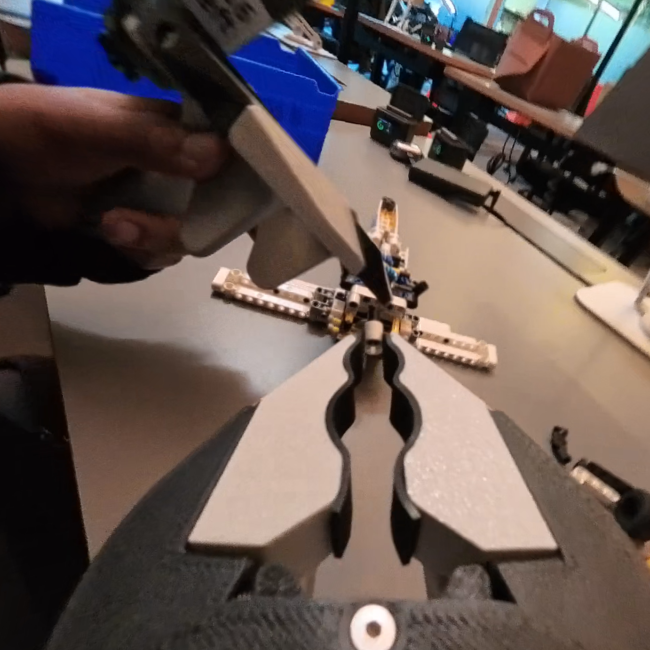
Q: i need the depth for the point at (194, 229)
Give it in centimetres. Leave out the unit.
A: 16.1
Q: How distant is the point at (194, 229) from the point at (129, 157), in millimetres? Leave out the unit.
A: 43
